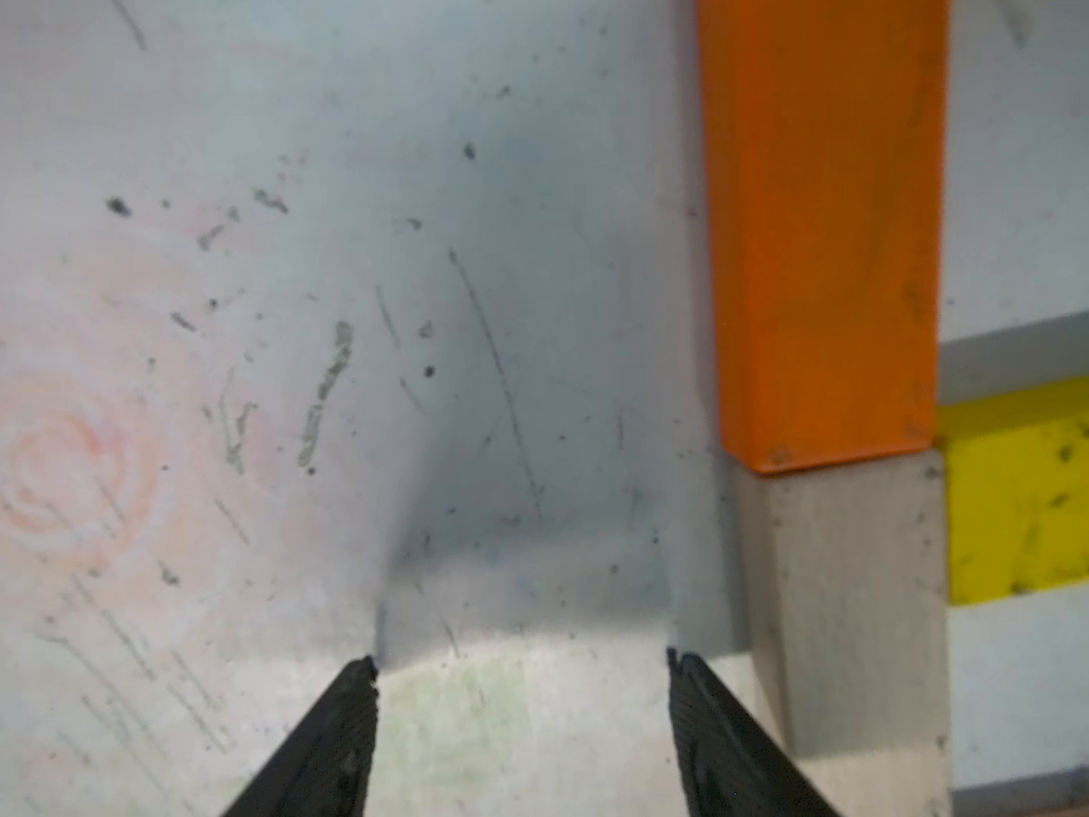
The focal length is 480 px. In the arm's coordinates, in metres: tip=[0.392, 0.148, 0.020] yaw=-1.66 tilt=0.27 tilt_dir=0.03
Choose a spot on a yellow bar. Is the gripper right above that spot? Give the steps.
Yellow bar: pixel (1071, 492)
Spot straight below the gripper: (515, 658)
Offset right in the image ~ 0.088 m
Offset up in the image ~ 0.041 m
Image right, in the arm's axes = (cos(yaw), sin(yaw)) = (cos(-1.66), sin(-1.66)) = (-0.089, -0.996)
Image up, in the arm's axes = (-sin(yaw), cos(yaw)) = (0.996, -0.089)
Move = offset right * image right + offset up * image up = 0.088 * (-0.089, -0.996) + 0.041 * (0.996, -0.089) = (0.033, -0.091) m
New position = tip + move = (0.392, 0.148) + (0.033, -0.091) = (0.425, 0.057) m
Distance to move = sqrt(0.033**2 + (-0.091)**2) = 0.097 m
Lined up (within 0.02 m)? 0.097 >= 0.02, so no
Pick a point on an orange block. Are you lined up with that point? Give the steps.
Orange block: pixel (824, 216)
Spot straight below the gripper: (515, 658)
Offset right in the image ~ 0.044 m
Offset up in the image ~ 0.079 m
Image right, in the arm's axes = (cos(yaw), sin(yaw)) = (cos(-1.66), sin(-1.66)) = (-0.089, -0.996)
Image up, in the arm's axes = (-sin(yaw), cos(yaw)) = (0.996, -0.089)
Move = offset right * image right + offset up * image up = 0.044 * (-0.089, -0.996) + 0.079 * (0.996, -0.089) = (0.075, -0.051) m
New position = tip + move = (0.392, 0.148) + (0.075, -0.051) = (0.467, 0.097) m
Distance to move = sqrt(0.075**2 + (-0.051)**2) = 0.091 m
Lined up (within 0.02 m)? 0.091 >= 0.02, so no
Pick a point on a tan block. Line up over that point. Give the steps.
Tan block: pixel (853, 604)
Spot straight below the gripper: (515, 658)
Offset right in the image ~ 0.057 m
Offset up in the image ~ 0.021 m
Image right, in the arm's axes = (cos(yaw), sin(yaw)) = (cos(-1.66), sin(-1.66)) = (-0.089, -0.996)
Image up, in the arm's axes = (-sin(yaw), cos(yaw)) = (0.996, -0.089)
Move = offset right * image right + offset up * image up = 0.057 * (-0.089, -0.996) + 0.021 * (0.996, -0.089) = (0.016, -0.059) m
New position = tip + move = (0.392, 0.148) + (0.016, -0.059) = (0.408, 0.089) m
Distance to move = sqrt(0.016**2 + (-0.059)**2) = 0.061 m
Lined up before the move (within 0.02 m)? 0.061 >= 0.02, so no
